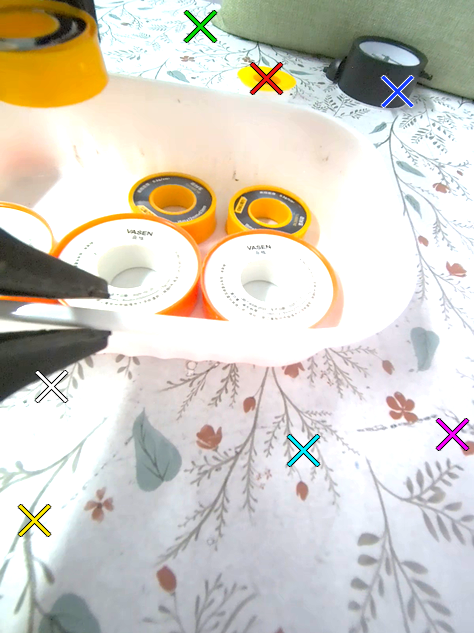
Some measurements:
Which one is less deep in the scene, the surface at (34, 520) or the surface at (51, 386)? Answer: the surface at (34, 520)
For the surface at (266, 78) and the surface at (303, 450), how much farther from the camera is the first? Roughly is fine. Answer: ~6 inches
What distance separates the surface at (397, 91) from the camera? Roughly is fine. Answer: ~12 inches
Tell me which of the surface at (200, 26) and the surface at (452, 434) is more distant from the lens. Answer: the surface at (200, 26)
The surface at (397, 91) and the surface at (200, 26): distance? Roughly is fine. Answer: ~11 inches
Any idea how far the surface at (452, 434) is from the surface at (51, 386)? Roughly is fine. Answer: ~8 inches
